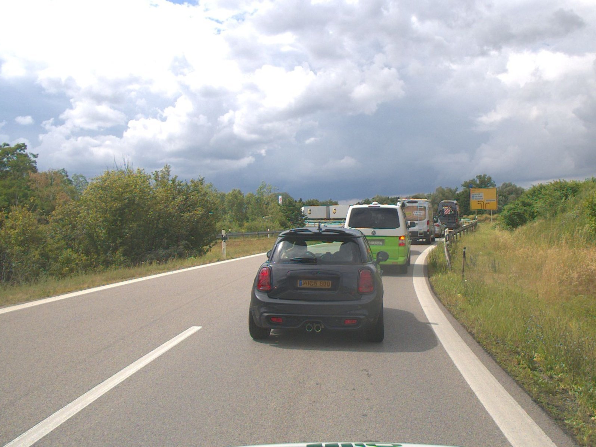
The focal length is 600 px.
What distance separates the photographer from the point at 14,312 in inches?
403

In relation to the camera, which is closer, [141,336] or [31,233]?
[141,336]

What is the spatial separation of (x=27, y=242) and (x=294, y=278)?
62.6 ft

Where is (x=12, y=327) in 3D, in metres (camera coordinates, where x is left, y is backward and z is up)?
(4.06, -8.75, -1.42)

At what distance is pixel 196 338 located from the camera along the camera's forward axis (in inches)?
314

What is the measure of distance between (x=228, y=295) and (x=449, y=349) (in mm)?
6125

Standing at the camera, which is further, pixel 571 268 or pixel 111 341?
pixel 571 268

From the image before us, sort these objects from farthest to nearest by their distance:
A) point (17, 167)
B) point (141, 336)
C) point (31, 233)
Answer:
point (17, 167) → point (31, 233) → point (141, 336)

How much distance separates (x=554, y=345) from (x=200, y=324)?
16.3 ft

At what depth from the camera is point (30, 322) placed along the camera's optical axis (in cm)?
921

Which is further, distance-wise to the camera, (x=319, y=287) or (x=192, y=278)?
(x=192, y=278)

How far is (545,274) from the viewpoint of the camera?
14.5m

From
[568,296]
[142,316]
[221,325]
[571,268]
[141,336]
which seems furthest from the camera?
[571,268]

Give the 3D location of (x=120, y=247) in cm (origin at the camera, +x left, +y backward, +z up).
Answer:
(868, -2976, -113)

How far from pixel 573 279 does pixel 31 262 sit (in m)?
18.0

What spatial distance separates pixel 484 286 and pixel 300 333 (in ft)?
19.6

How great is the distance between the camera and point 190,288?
13.6 metres

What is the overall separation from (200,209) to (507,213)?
47.5m

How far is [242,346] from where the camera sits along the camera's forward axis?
740 centimetres

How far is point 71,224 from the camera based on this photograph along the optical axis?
27.4 metres

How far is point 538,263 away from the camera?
636 inches

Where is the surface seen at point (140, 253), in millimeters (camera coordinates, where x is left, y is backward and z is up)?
(7320, -28389, -1309)

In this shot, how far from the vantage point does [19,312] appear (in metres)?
10.2
